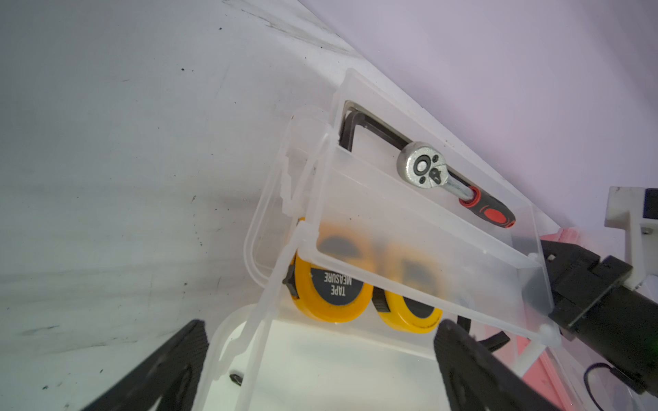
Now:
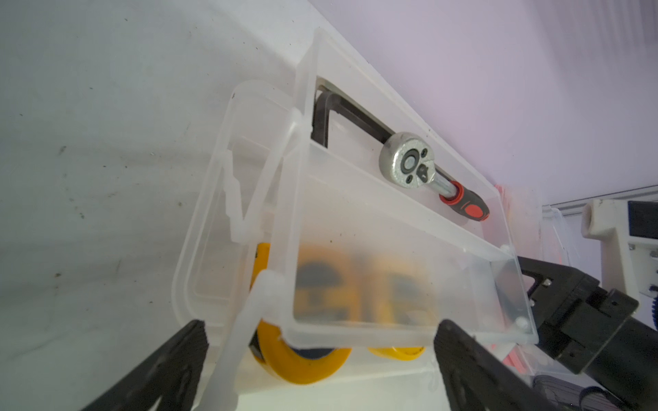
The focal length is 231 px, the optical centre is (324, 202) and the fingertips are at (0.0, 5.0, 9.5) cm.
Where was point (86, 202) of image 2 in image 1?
[204, 234]
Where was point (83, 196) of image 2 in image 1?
[202, 230]
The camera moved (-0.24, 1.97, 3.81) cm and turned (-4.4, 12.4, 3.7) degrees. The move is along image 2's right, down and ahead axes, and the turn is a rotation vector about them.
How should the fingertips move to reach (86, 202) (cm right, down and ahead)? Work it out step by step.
Same point in image 1: (204, 234)
Lens distortion: small
Without the rotation = (204, 234) rotated by (4.4, -12.4, -3.7) degrees = (135, 230)
Disparity in x = 135 − 86 = 49 px
Pixels from centre = 135 − 324 = -189 px
Depth = (focal length × move right − pixels from centre × move ahead) ÷ disparity = (231 × (-0.24) − (-189) × 3.81) ÷ 49 = (-55.44 − (-720.09)) ÷ 49 = 664.65 ÷ 49 = 13.6 cm
Right of the camera = (x − centre x) × depth ÷ focal length = (86 − 324) × 13.6 ÷ 231 = -14.0 cm
Down from the camera = (y − centre y) × depth ÷ focal length = (202 − 202) × 13.6 ÷ 231 = 0.0 cm
Offset = (right, down, depth) − fingertips = (-14.0, 0.0, 13.6) − (0.0, 5.0, 9.5) = (-14.0, -5.0, 4.1) cm
Is that point where the fingertips would close? no
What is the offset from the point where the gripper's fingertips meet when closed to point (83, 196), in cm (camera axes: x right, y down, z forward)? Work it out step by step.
Same point in image 1: (202, 230)
Lens distortion: small
Without the rotation = (202, 230) rotated by (4.4, -12.4, -3.7) degrees = (132, 226)
Disparity in x = 132 − 83 = 49 px
Pixels from centre = 132 − 324 = -192 px
Depth = (focal length × move right − pixels from centre × move ahead) ÷ disparity = (231 × (-0.24) − (-192) × 3.81) ÷ 49 = (-55.44 − (-731.52)) ÷ 49 = 676.08 ÷ 49 = 13.8 cm
Right of the camera = (x − centre x) × depth ÷ focal length = (83 − 324) × 13.8 ÷ 231 = -14.4 cm
Down from the camera = (y − centre y) × depth ÷ focal length = (196 − 202) × 13.8 ÷ 231 = -0.4 cm
Offset = (right, down, depth) − fingertips = (-14.4, -0.4, 13.8) − (0.0, 5.0, 9.5) = (-14.4, -5.4, 4.3) cm
Is that point where the fingertips would close? no
